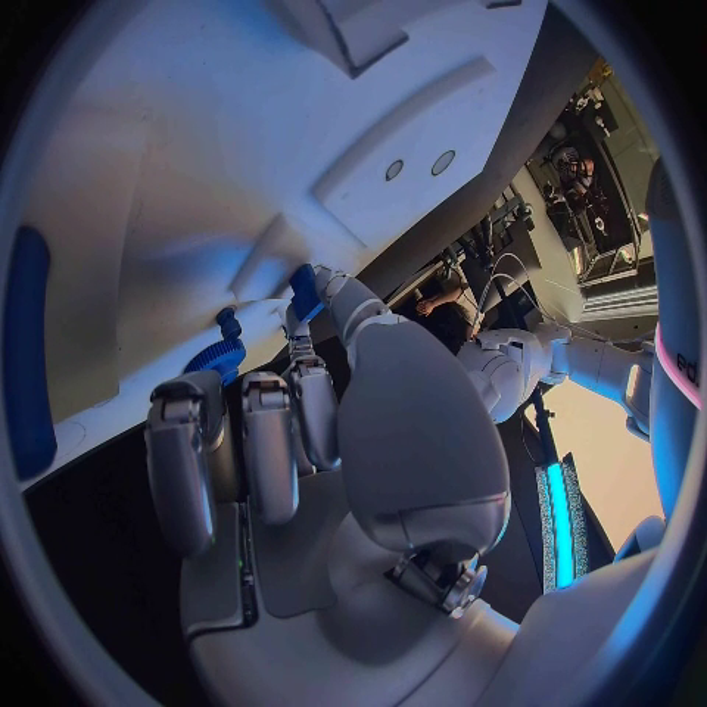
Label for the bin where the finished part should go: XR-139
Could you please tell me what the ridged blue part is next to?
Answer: The ridged blue part is next to the grey fingers of the robot hand.
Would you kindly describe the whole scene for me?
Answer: A robot hand with grey fingers reaches towards a large pale panel with raised shapes and two round marks, and there are some blue parts near its fingertips. To the right are sections of robot arm, a glowing cyan light strip and a pink light. The background shows a room with equipment and at least one person.
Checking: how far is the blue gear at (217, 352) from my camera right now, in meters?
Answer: 0.14 m
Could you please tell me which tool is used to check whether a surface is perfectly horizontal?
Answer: A spirit level
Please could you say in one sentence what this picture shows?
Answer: It shows a close, wide-angle view of a robot hand working with small blue parts beside a large pale panel.
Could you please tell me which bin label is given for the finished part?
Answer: The finished part should go in the bin labelled XR-139.
